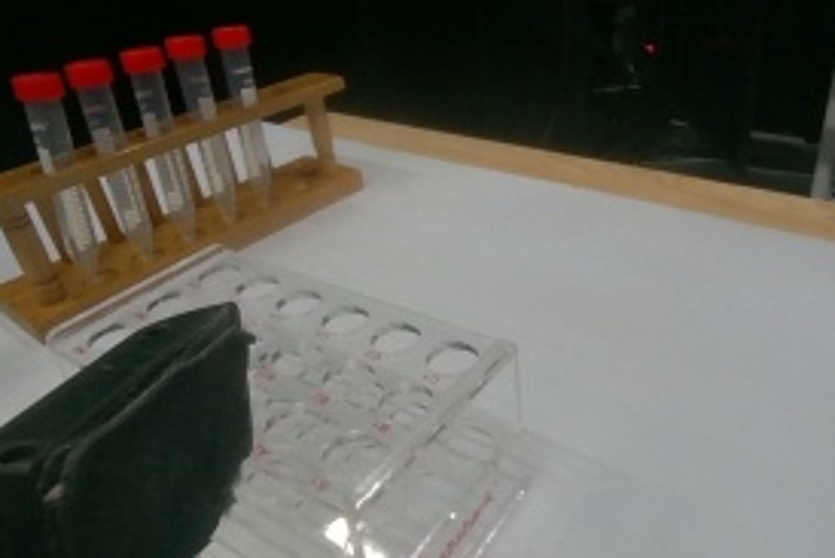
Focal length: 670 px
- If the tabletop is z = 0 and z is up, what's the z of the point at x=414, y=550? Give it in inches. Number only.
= 1.4
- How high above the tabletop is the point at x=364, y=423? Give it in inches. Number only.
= 2.8
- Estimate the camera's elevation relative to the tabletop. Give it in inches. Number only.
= 8.0
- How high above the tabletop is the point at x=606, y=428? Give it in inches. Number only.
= 0.0
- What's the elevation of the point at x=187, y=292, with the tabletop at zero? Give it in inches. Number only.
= 2.7
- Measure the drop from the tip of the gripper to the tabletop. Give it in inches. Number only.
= 5.4
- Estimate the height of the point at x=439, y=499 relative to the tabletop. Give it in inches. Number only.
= 1.6
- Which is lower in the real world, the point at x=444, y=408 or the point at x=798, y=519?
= point at x=798, y=519
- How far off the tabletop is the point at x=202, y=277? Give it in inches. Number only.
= 2.7
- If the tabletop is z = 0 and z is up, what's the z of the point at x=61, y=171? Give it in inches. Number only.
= 3.3
